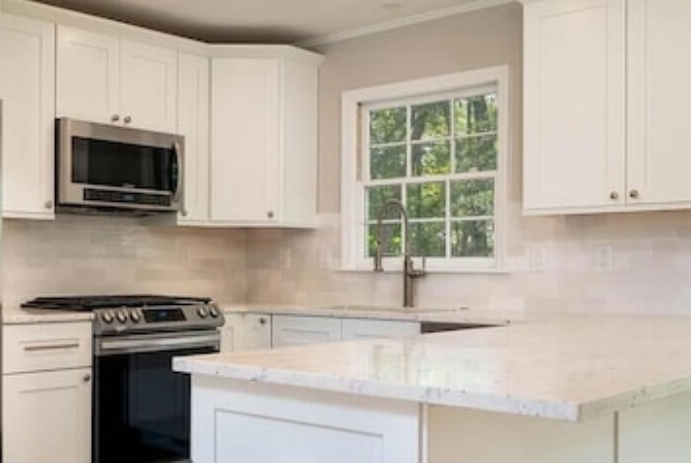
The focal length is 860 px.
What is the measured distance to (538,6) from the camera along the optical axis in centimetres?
390

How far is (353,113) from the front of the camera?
16.4 feet

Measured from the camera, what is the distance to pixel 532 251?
14.0 feet

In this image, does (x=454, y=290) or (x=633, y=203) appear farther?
(x=454, y=290)

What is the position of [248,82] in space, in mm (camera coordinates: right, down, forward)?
(-553, -840, 4872)

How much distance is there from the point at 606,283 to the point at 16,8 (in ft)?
9.75

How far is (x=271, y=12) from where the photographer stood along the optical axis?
4.60 meters

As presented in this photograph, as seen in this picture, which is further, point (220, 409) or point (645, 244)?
point (645, 244)

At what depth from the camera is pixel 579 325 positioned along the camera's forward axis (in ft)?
10.9

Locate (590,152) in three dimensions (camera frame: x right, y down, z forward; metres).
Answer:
(1.03, -0.33, 3.74)

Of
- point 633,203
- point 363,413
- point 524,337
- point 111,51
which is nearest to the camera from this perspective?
point 363,413

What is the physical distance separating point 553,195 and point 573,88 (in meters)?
0.46

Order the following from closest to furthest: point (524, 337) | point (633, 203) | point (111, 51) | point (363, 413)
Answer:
1. point (363, 413)
2. point (524, 337)
3. point (633, 203)
4. point (111, 51)

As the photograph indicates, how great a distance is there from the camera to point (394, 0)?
4399 millimetres

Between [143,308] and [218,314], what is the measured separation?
47 centimetres

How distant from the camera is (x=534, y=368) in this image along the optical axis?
1860 millimetres

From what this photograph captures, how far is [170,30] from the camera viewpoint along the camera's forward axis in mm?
4870

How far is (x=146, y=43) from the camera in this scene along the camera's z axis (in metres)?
4.50

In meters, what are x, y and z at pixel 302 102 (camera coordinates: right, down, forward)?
(-0.25, -0.75, 5.01)

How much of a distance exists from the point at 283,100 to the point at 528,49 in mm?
1518

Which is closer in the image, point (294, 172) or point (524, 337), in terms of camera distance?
point (524, 337)

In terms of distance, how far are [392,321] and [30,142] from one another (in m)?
1.89

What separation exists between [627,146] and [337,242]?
1865 mm
